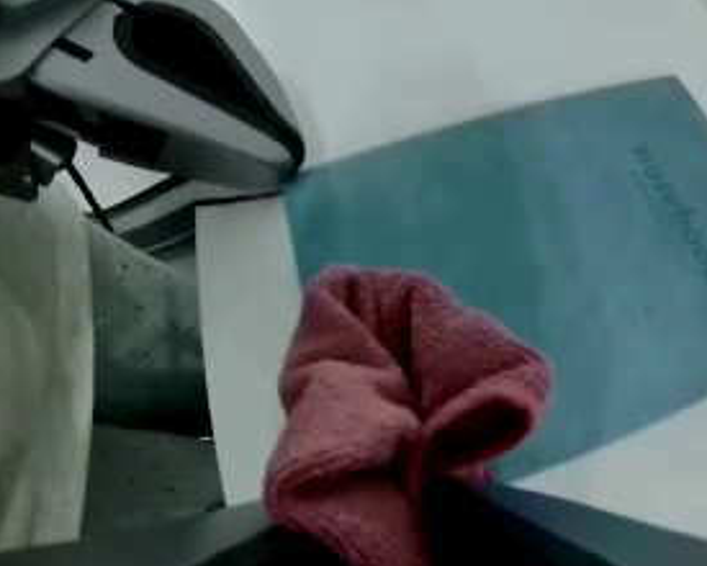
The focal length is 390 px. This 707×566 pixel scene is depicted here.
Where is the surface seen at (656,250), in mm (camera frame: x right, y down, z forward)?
(118, -14, 125)

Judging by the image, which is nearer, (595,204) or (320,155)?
(595,204)

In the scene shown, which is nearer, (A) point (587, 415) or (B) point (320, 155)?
(A) point (587, 415)

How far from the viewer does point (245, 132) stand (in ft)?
0.483

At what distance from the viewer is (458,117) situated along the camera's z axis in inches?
6.86

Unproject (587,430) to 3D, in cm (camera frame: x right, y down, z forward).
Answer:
(7.8, 5.0, 11.1)

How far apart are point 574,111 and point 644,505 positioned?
6.76 inches

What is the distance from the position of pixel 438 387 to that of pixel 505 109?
0.145 metres

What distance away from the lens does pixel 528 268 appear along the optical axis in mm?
135

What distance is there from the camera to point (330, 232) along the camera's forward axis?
15.9cm

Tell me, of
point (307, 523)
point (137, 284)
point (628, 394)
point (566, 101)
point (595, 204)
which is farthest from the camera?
point (137, 284)

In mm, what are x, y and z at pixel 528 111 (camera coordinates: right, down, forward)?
(81, -82, 164)

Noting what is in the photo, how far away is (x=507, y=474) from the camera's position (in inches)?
4.43

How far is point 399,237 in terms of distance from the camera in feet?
0.495

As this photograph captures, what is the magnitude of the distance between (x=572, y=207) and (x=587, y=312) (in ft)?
0.147

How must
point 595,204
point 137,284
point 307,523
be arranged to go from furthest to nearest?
point 137,284, point 595,204, point 307,523

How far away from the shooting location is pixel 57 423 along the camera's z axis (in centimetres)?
17.7

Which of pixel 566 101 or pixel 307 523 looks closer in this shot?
pixel 307 523

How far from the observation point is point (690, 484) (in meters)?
0.100

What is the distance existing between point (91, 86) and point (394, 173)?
11.8cm

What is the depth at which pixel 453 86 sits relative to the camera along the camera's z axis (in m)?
0.183

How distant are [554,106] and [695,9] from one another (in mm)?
186

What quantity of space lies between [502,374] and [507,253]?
0.066 metres
